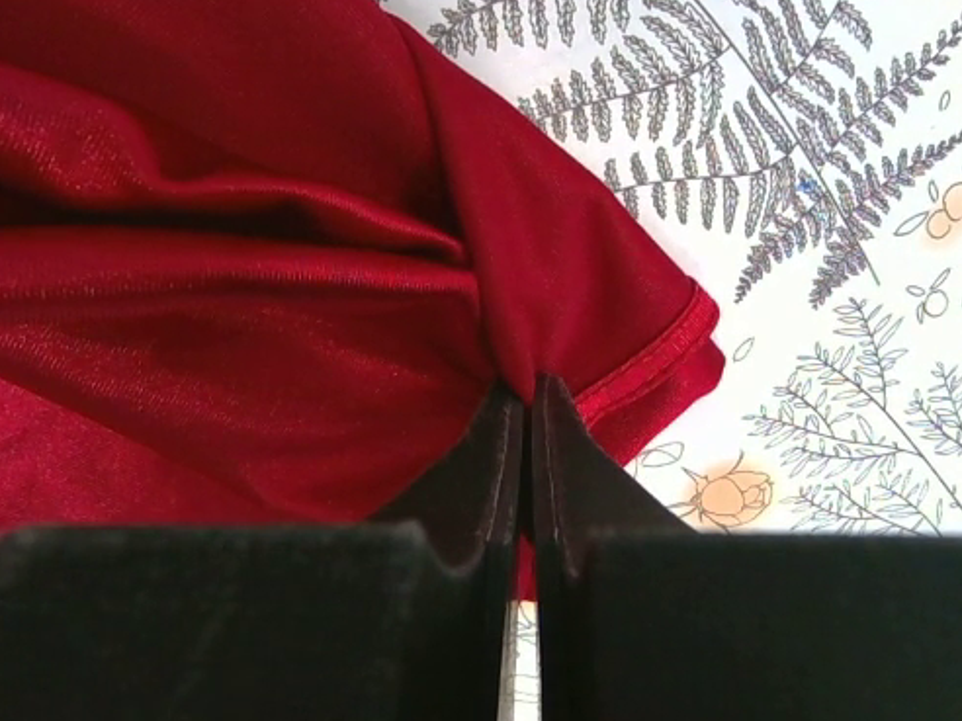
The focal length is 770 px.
how much do we shift the wrist sideways to center the fingers on the red cloth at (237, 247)
Roughly is fine.
Answer:
43mm to the left
